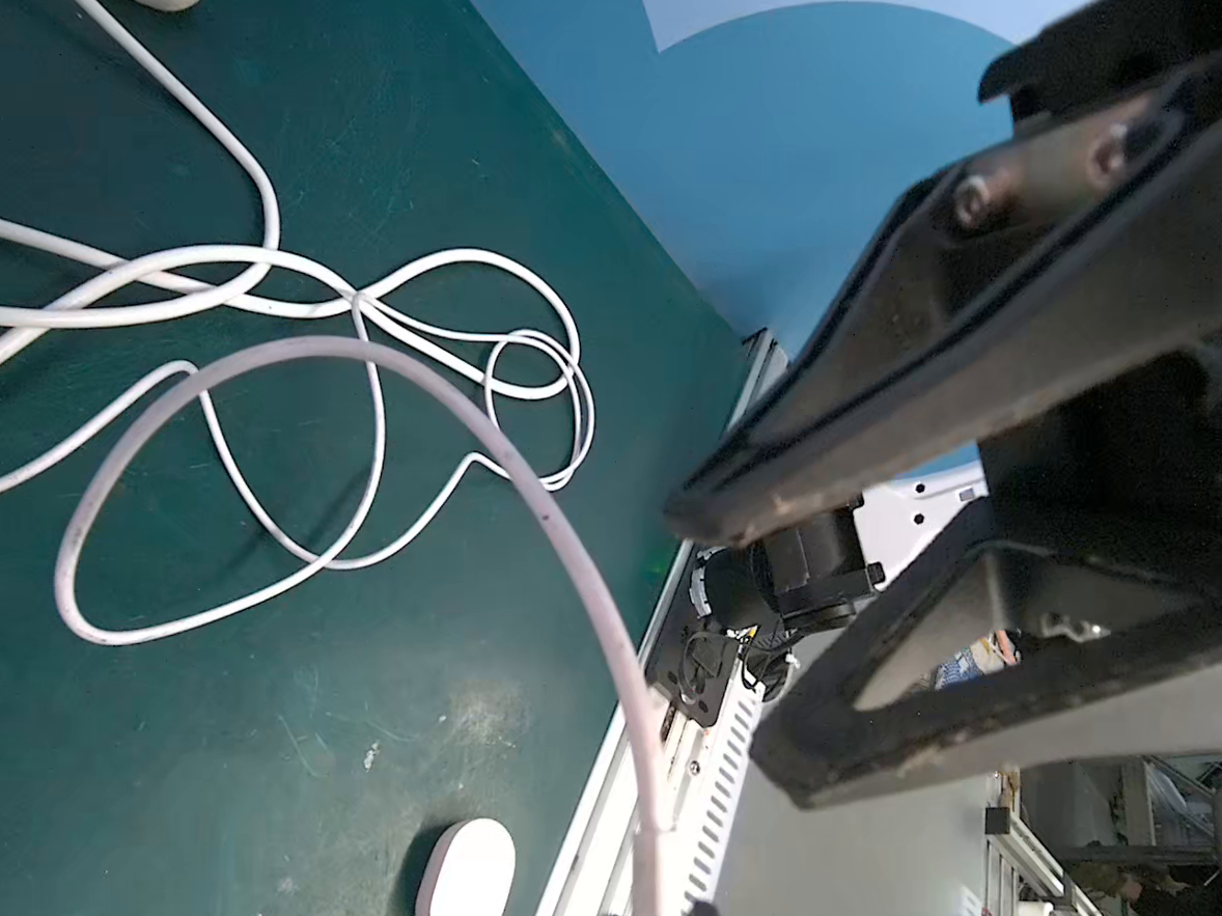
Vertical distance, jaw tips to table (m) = 0.28
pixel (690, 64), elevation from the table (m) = 0.10
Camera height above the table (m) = 0.36
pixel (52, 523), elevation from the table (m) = 0.00
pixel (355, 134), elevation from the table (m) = 0.00
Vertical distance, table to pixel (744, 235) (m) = 0.05
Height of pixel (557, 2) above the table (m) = 0.04
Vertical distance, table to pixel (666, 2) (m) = 0.11
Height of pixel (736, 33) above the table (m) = 0.14
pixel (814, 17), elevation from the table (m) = 0.19
